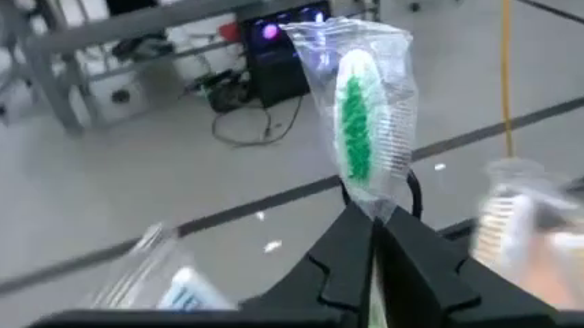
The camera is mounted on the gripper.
Q1. Where along the depth axis is the wrapped green-bristled toothbrush located at 360,134, counting from the camera?
a: 0.06 metres
b: 0.10 metres
A1. b

Q2. what's the gap in depth from pixel 261,25 to pixel 402,19
a: 0.42 metres
b: 0.60 metres
c: 0.86 metres
A2. c

Q3. Tell me the distance between the camera and pixel 119,160.
a: 1.12 metres
b: 2.14 metres
A3. b

Q4. What's the distance from my viewpoint to pixel 387,276?
a: 0.06 metres
b: 0.09 metres
A4. b

